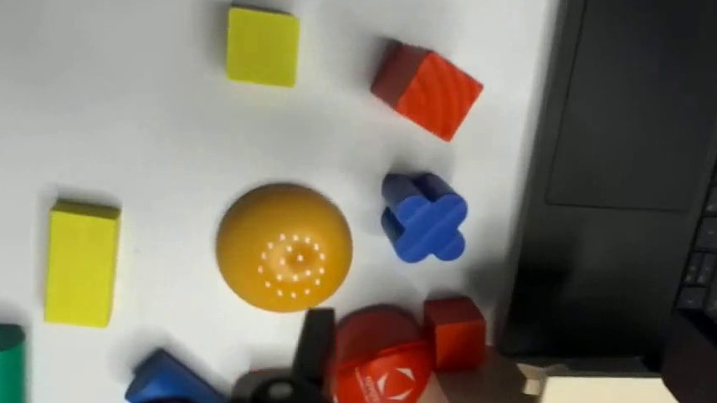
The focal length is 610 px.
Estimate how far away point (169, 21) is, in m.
0.278
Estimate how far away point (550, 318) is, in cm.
37.2
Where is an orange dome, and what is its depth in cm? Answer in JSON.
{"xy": [283, 246], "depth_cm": 31.0}
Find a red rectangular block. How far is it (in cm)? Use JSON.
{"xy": [454, 321], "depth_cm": 33.7}
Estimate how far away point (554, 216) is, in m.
0.346
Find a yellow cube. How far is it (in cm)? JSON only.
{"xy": [264, 31], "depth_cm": 26.2}
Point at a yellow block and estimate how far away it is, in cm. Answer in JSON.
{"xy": [82, 246], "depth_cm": 29.6}
